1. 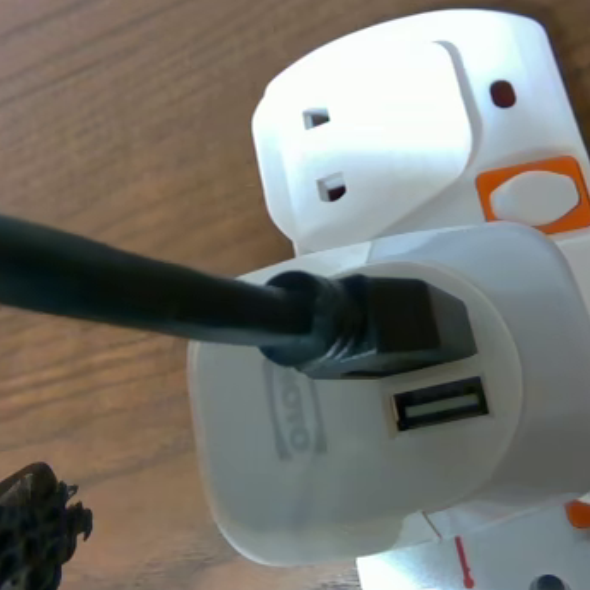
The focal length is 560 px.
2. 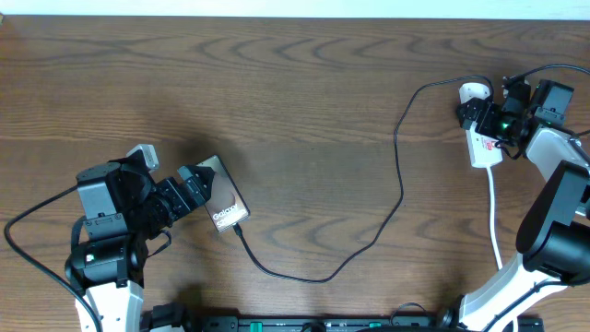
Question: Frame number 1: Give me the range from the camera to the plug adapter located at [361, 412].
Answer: 0.08 metres

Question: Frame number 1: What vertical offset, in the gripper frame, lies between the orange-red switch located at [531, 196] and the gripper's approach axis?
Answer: Up 0.04 metres

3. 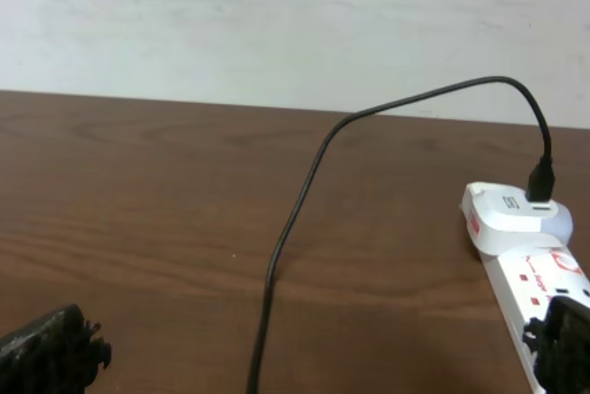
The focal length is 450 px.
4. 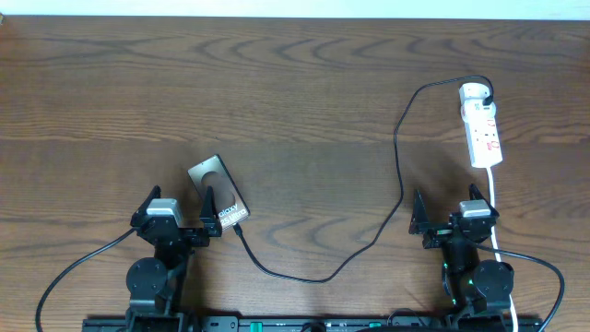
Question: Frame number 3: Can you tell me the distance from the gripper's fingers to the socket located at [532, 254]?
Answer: 0.28 metres

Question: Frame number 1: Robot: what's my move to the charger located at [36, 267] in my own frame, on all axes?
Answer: Left 0.02 metres, up 0.06 metres, back 0.04 metres

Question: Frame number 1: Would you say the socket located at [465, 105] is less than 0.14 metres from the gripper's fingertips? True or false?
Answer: True

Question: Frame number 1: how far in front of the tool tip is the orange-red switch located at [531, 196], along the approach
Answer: 0.04 metres

